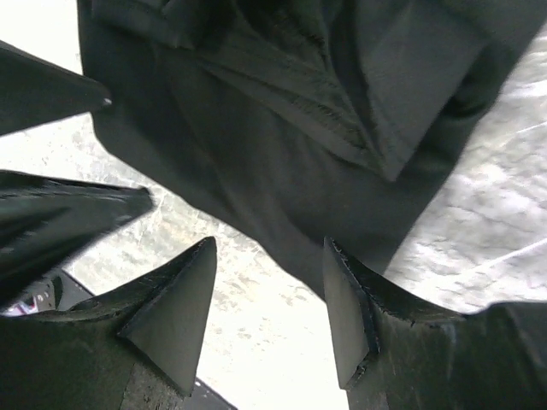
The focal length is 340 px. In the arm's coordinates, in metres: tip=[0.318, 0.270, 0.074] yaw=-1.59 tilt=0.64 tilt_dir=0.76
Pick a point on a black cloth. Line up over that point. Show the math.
Black cloth: at (306, 121)
Going straight down, the gripper lands at: (295, 219)
Error right in the image ~ 0.004 m
Error up in the image ~ 0.049 m
Image right, in the arm's axes = (cos(yaw), sin(yaw)) = (cos(-1.59), sin(-1.59)) = (-0.019, -1.000)
Image up, in the arm's axes = (-sin(yaw), cos(yaw)) = (1.000, -0.019)
Move = error right * image right + error up * image up = 0.004 * (-0.019, -1.000) + 0.049 * (1.000, -0.019) = (0.049, -0.005) m
New position = tip + move = (0.318, 0.270) + (0.049, -0.005) = (0.367, 0.265) m
Distance to move = sqrt(0.049**2 + (-0.005)**2) = 0.049 m
Lined up already (within 0.02 m)? 0.049 >= 0.02, so no
